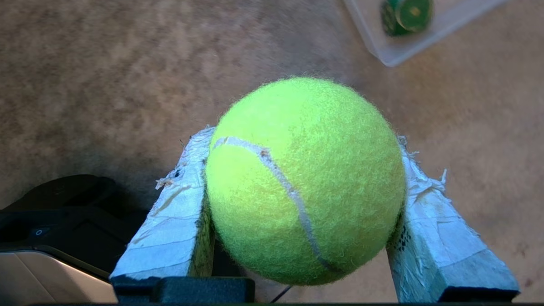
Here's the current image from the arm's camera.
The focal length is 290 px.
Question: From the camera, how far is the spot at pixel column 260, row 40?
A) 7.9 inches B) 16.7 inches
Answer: B) 16.7 inches

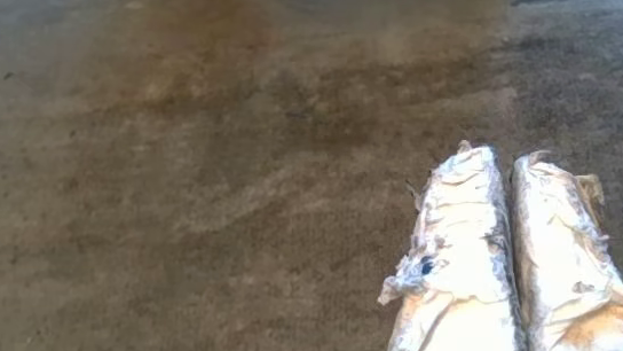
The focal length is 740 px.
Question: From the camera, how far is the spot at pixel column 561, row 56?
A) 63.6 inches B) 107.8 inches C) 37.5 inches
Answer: C) 37.5 inches

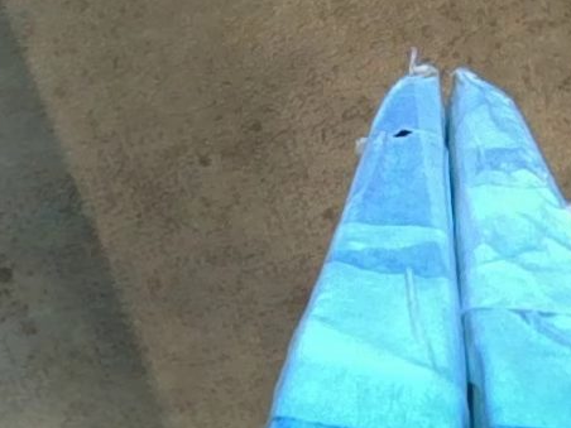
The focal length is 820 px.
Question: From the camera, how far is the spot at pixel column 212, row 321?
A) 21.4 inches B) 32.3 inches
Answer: A) 21.4 inches

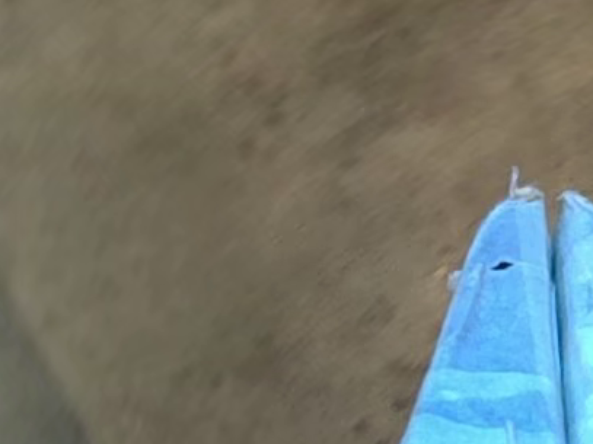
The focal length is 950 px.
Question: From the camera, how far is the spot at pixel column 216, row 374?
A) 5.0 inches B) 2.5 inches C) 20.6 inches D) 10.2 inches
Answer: C) 20.6 inches

